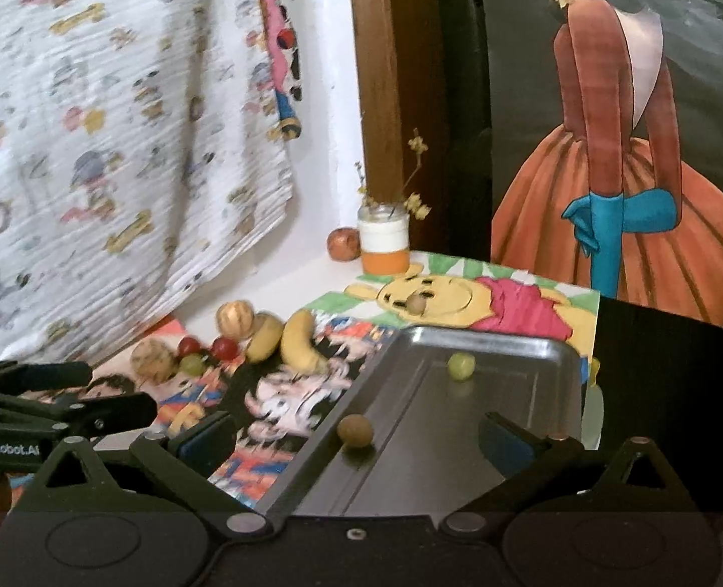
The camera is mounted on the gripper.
Question: Depth reading at the spot at (430, 240) (centimetres)?
Answer: around 77.9 cm

Question: Find how much deeper the spot at (584, 160) is than the spot at (167, 164) in this image. In centimetres, please.
Answer: around 21.2 cm

Question: depth from camera for the spot at (237, 192)
In centimetres, please.
Answer: around 49.9 cm

Question: Which of the spot at (395, 35) or the spot at (351, 368) is the shorter distance from the camera?
Answer: the spot at (351, 368)

Question: Give the depth of the spot at (543, 60) relative to the camera. In centimetres, please.
Answer: around 58.0 cm

